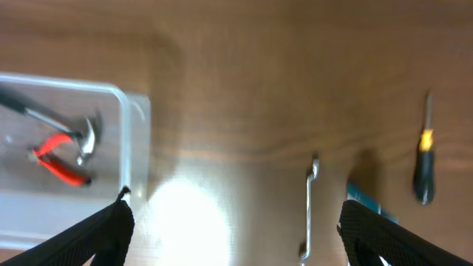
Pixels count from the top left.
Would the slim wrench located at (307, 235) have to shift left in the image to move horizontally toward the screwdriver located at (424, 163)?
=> No.
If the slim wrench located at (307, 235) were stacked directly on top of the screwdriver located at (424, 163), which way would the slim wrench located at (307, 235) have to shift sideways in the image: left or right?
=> Right.
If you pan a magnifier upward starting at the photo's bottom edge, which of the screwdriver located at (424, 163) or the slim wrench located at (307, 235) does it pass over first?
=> The slim wrench.
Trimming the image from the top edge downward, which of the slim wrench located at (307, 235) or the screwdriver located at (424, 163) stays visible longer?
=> The slim wrench.
